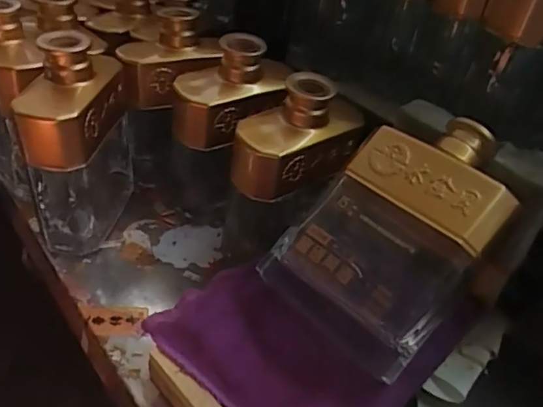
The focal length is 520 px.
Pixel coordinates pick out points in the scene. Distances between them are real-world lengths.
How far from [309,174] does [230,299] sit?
116 mm

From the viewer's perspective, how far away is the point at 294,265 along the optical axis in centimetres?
33.9

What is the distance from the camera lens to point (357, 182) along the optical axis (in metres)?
0.345

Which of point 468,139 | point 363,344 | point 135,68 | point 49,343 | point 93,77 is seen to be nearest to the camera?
point 363,344

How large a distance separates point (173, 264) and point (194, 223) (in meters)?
0.054

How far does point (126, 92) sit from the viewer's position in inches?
17.43

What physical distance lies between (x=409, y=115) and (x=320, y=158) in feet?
0.248

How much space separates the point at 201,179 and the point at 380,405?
0.960 feet

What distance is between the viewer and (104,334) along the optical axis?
0.386 metres

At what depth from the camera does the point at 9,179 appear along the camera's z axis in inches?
19.32

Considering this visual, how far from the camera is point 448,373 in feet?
1.226

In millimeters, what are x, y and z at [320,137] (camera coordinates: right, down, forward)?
(37, -50, 391)

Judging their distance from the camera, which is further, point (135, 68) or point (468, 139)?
point (135, 68)

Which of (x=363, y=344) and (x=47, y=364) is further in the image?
(x=47, y=364)

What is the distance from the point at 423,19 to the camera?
1.408ft

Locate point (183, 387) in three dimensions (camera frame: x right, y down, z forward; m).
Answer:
(-0.055, 0.115, 0.321)

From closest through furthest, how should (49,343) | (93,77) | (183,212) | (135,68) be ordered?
1. (93,77)
2. (135,68)
3. (183,212)
4. (49,343)

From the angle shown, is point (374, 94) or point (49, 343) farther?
point (49, 343)

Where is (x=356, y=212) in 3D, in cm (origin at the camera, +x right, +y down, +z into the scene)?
(5.5, 0.6, 33.4)

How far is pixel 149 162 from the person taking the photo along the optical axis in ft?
1.756

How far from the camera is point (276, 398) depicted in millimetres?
302

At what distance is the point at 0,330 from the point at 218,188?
1.306 ft

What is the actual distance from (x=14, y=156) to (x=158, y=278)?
185mm
